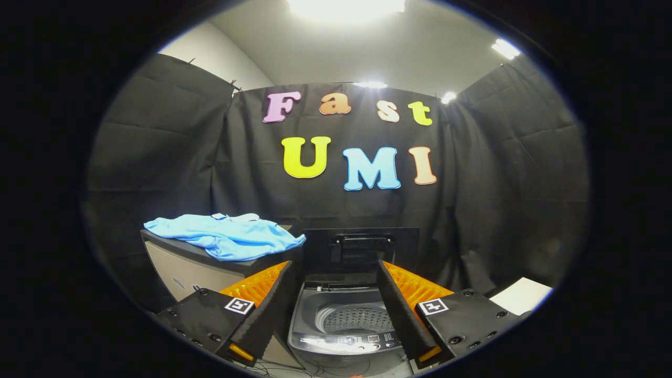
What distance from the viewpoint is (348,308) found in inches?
18.04

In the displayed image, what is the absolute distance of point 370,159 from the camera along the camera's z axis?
1.057 m

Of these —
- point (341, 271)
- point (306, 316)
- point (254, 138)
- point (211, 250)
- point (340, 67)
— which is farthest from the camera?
point (340, 67)

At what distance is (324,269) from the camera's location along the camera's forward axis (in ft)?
1.538

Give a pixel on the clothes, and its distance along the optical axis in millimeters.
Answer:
(228, 239), 265 millimeters

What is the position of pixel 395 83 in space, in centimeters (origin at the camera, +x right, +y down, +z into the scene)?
(95.5, -228.6, 228.8)

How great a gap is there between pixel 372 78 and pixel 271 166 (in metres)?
2.608

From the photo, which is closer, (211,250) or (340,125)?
(211,250)

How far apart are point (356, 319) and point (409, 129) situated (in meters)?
1.292

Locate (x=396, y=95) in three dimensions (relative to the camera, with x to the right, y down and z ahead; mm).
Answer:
(456, -956, 1135)

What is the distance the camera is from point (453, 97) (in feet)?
3.290

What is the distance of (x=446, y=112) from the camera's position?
1.108 metres

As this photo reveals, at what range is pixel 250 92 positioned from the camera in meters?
1.018

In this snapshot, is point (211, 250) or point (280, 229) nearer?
point (211, 250)

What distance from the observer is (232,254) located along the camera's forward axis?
0.744 ft

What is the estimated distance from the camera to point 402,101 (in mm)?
1129

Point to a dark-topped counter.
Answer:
(181, 262)

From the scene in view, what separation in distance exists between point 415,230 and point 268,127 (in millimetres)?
1153

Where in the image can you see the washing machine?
(344, 328)

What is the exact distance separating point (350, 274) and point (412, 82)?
329.0 cm
